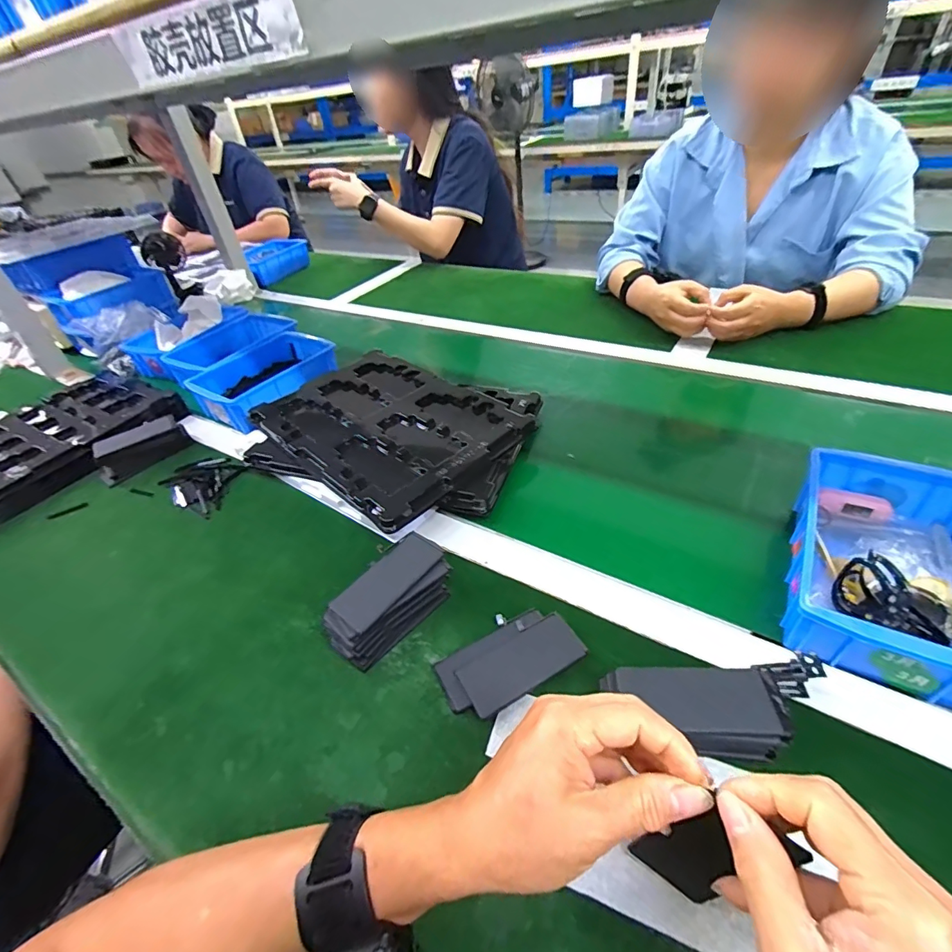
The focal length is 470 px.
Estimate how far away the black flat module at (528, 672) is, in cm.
36.7
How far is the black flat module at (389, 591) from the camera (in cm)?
39.1
